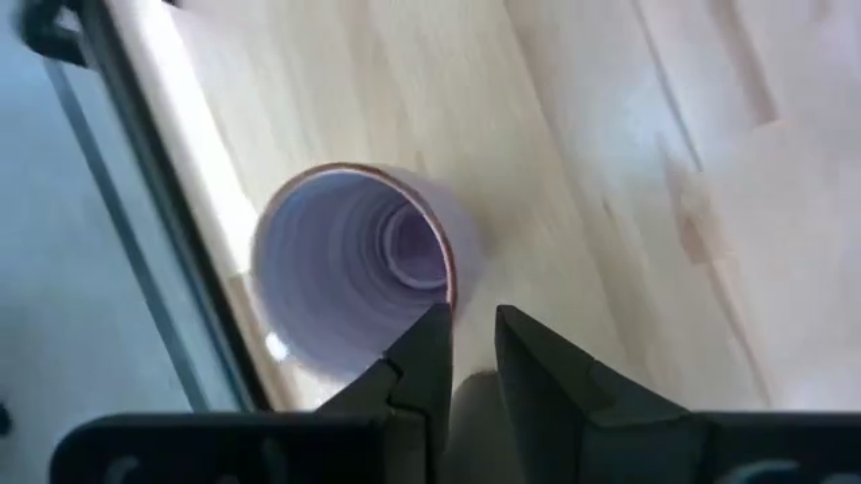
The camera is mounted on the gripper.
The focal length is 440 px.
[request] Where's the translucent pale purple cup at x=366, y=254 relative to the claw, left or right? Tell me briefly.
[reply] Left, no doubt.
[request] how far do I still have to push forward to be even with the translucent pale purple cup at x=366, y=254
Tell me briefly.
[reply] Approx. 5.0 inches.
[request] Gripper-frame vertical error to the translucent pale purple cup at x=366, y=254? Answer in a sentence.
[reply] It's 1.2 inches down in the gripper's frame.
